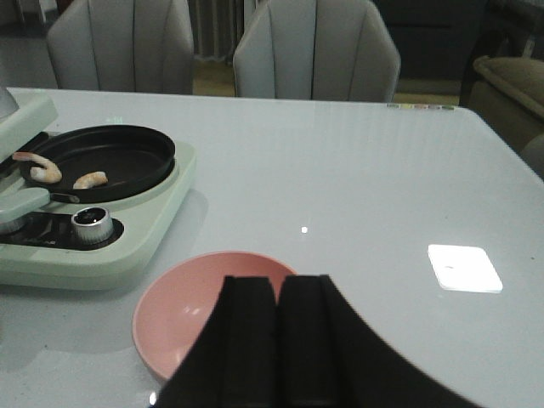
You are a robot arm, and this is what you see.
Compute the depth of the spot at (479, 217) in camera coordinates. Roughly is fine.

around 52 cm

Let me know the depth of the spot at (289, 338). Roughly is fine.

around 9 cm

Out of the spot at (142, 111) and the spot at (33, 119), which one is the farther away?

the spot at (142, 111)

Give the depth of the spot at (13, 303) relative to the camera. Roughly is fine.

around 38 cm

